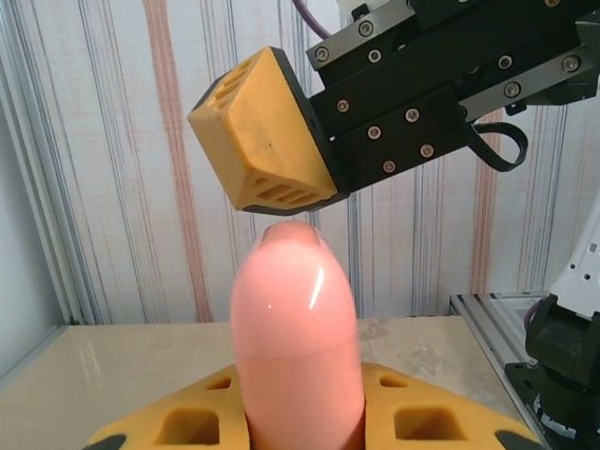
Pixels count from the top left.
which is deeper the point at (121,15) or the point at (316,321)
the point at (121,15)

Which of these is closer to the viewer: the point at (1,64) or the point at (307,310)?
the point at (307,310)

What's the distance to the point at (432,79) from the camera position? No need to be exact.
16 centimeters

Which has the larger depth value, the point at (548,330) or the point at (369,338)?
the point at (369,338)

